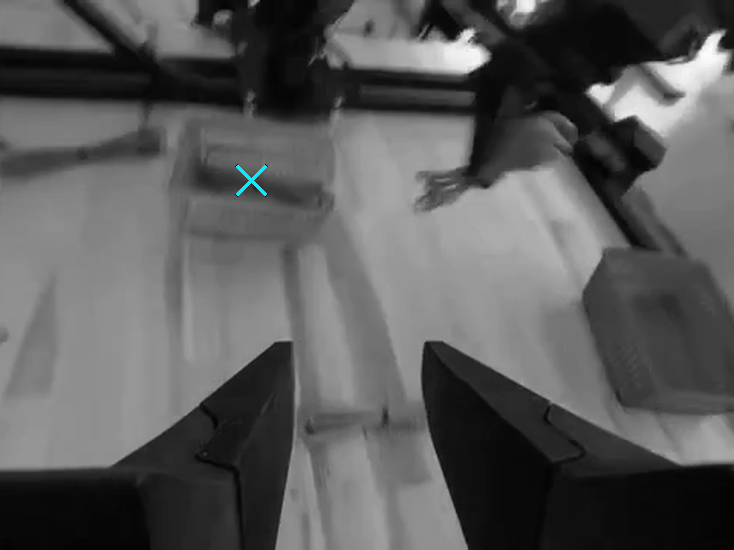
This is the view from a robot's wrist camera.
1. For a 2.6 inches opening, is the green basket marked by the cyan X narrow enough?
No.
